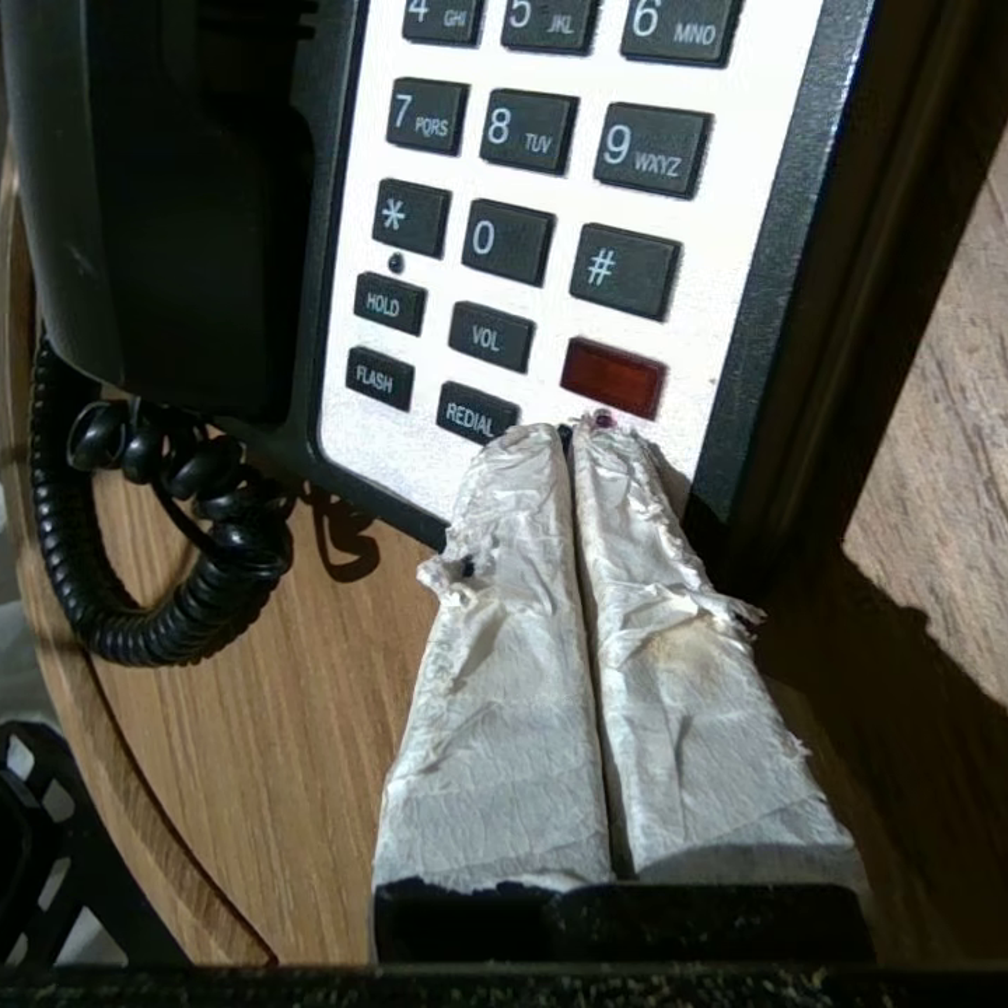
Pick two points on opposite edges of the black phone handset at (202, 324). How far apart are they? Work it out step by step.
Actual size: about 4.4 cm
Opposite edges: (44, 335), (295, 319)
Apparent size = sqrt((295 - 44)^2 + (335 - 319)^2) = 252 px
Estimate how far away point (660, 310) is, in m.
0.112
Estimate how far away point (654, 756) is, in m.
0.078
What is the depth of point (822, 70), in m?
0.095
